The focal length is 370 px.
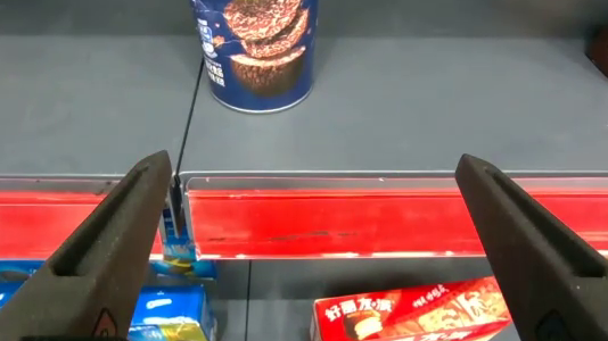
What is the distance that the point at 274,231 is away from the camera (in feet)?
0.66

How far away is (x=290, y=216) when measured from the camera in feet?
0.64

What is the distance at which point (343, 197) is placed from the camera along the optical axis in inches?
7.57

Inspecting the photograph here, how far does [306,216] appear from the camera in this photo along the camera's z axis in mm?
196
